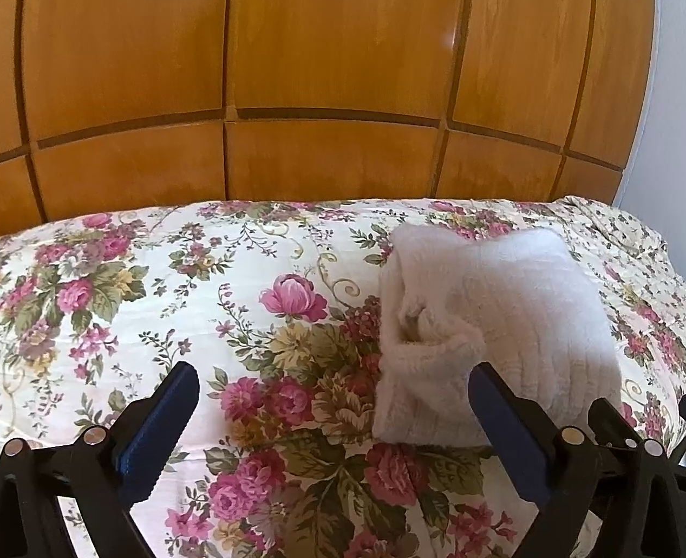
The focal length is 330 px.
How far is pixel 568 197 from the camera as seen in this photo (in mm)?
703

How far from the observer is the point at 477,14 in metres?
0.432

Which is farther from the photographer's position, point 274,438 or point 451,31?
point 451,31

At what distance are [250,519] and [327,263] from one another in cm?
28.4

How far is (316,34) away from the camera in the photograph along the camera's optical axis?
416 mm

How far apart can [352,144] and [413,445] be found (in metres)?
0.490

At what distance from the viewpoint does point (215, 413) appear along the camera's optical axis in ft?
0.729

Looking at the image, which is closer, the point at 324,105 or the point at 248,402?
the point at 248,402

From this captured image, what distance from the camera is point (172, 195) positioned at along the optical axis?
1.691ft

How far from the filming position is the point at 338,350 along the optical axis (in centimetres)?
29.3

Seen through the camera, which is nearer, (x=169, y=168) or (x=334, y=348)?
(x=334, y=348)

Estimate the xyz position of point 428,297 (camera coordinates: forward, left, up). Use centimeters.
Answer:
(22.6, -5.9, -1.3)

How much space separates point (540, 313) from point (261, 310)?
25.1cm

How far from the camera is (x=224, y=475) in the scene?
18.6 cm

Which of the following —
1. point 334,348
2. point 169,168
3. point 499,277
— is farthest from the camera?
point 169,168

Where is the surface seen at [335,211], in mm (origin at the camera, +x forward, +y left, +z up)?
(503, 11, 103)

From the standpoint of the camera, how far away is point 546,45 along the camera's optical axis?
19.27 inches

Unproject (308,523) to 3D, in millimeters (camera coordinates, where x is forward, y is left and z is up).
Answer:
(169, 20, -155)

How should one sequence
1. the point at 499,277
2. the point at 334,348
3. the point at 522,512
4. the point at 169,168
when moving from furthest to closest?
1. the point at 169,168
2. the point at 334,348
3. the point at 499,277
4. the point at 522,512

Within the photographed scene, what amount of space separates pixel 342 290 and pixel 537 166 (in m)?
0.651

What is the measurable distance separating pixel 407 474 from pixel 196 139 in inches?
21.12

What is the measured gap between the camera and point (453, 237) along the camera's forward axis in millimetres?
310

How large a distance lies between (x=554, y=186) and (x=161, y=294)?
91.4 cm
